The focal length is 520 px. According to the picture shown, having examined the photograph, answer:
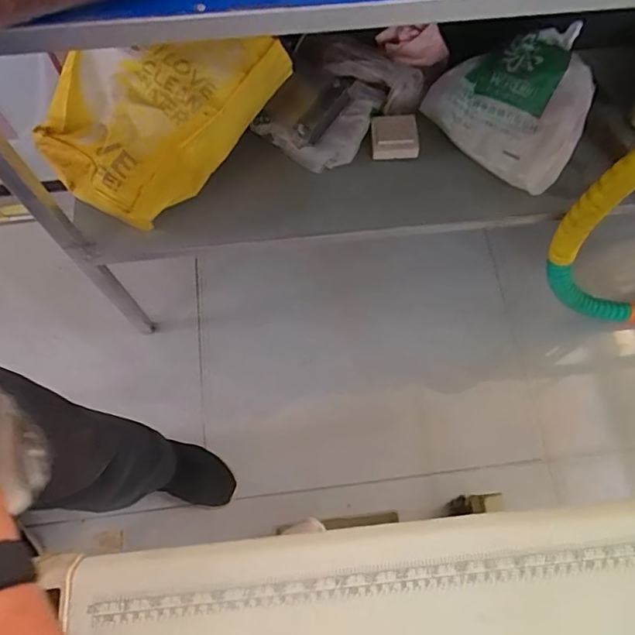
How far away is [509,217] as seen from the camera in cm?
101.1

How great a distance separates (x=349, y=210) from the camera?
3.248 ft

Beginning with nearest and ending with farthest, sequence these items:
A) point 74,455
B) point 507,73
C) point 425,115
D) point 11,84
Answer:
point 74,455, point 507,73, point 425,115, point 11,84

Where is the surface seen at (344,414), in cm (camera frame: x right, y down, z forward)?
(8.1, 29.6, 160.0)

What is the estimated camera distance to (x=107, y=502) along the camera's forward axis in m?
0.93

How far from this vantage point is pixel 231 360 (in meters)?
1.48

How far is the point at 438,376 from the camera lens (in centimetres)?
156.5

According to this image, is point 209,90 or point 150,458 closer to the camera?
point 209,90

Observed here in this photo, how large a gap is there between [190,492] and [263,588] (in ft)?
2.49

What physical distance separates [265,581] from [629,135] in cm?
112.0

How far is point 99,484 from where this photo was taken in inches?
36.43

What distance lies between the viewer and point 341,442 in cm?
162.9

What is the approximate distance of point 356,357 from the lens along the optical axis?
1.52 m

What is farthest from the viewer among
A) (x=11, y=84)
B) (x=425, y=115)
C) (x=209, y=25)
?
(x=11, y=84)

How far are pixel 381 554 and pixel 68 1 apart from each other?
0.56 meters

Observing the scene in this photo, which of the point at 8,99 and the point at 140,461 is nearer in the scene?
the point at 140,461

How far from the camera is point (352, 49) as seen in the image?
39.45 inches

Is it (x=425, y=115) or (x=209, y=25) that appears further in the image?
(x=425, y=115)

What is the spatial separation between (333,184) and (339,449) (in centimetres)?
91.3

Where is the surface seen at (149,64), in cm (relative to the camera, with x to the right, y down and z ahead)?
(-26.3, -39.6, 82.2)

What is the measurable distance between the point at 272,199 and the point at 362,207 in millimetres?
174

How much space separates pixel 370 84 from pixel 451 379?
0.88 m

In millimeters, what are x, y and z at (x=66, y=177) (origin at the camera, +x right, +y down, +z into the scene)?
(-450, -251, 943)
